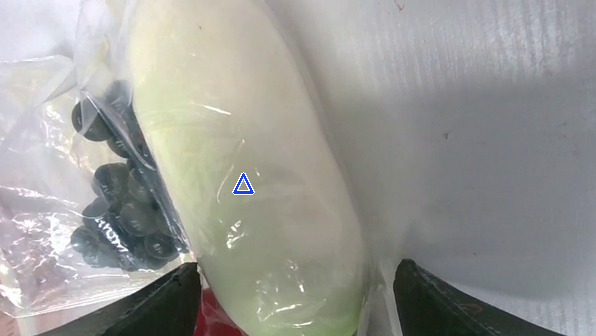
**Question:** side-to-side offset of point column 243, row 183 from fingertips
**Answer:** 1.6 cm to the left

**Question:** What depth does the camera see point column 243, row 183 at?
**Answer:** 12.6 cm

